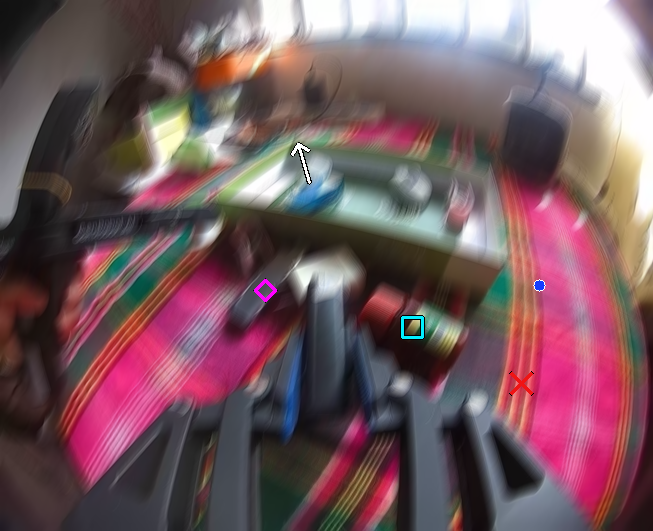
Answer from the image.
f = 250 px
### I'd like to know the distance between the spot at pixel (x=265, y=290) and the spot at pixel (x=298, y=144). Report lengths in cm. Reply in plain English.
It's about 21.8 centimetres.

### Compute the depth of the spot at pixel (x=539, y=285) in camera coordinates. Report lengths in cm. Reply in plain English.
Roughly 15.4 centimetres.

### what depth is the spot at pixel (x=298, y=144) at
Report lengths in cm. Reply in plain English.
Close to 29.2 centimetres.

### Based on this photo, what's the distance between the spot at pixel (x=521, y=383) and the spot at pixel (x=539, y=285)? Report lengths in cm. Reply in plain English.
Just about 9.4 centimetres.

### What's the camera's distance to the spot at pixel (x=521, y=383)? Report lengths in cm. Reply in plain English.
The depth is 10.9 centimetres.

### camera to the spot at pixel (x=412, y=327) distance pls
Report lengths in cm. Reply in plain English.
Looks like 11.6 centimetres.

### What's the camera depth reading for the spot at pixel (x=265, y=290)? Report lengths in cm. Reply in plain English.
16.6 centimetres, roughly.

